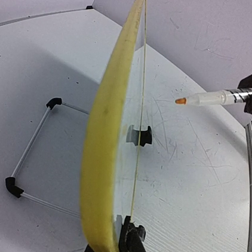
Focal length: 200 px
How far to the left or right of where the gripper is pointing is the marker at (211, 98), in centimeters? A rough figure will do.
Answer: Just about 6 cm right.
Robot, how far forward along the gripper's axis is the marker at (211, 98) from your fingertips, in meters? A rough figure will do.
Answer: Around 0.06 m forward.
